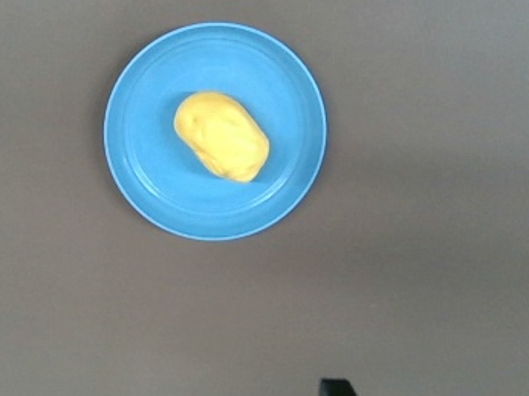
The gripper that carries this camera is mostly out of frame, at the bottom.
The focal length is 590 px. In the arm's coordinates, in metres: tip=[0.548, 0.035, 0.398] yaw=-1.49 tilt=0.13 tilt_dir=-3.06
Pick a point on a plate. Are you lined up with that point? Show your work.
Plate: pixel (237, 60)
Going straight down, the gripper lands at: (172, 136)
Error right in the picture ≈ 0.059 m
Error up in the picture ≈ 0.068 m
Picture right, in the arm's axes = (cos(yaw), sin(yaw)) = (cos(-1.49), sin(-1.49)) = (0.081, -0.997)
Picture up, in the arm's axes = (-sin(yaw), cos(yaw)) = (0.997, 0.081)
Move = error right * picture right + error up * picture up = 0.059 * (0.081, -0.997) + 0.068 * (0.997, 0.081) = (0.073, -0.053) m
Goal = tip + move = (0.548, 0.035) + (0.073, -0.053) = (0.621, -0.018) m
Length of the move = sqrt(0.073^2 + (-0.053)^2) = 0.090 m
Lined up (within 0.02 m)? 0.090 >= 0.02, so no
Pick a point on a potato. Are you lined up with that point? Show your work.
Potato: pixel (213, 124)
Going straight down, the gripper lands at: (172, 136)
Error right in the picture ≈ 0.036 m
Error up in the picture ≈ 0.017 m
Picture right, in the arm's axes = (cos(yaw), sin(yaw)) = (cos(-1.49), sin(-1.49)) = (0.081, -0.997)
Picture up, in the arm's axes = (-sin(yaw), cos(yaw)) = (0.997, 0.081)
Move = error right * picture right + error up * picture up = 0.036 * (0.081, -0.997) + 0.017 * (0.997, 0.081) = (0.020, -0.035) m
Goal = tip + move = (0.548, 0.035) + (0.020, -0.035) = (0.568, 0.000) m
Length of the move = sqrt(0.020^2 + (-0.035)^2) = 0.040 m
Lined up (within 0.02 m)? 0.040 >= 0.02, so no
